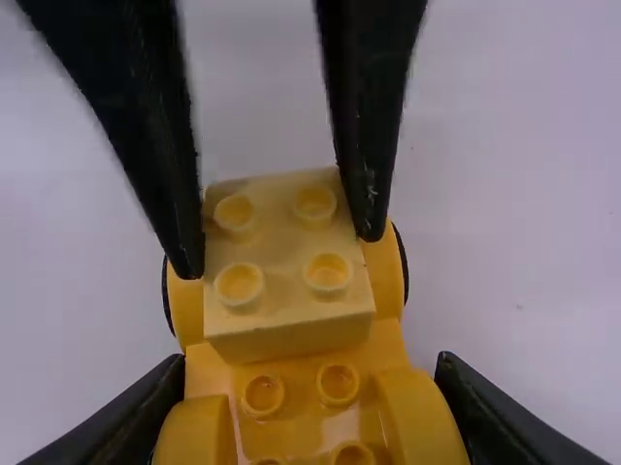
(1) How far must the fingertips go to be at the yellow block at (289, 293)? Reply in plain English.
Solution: The gap from the gripper tips to the yellow block at (289, 293) is around 3.2 cm.
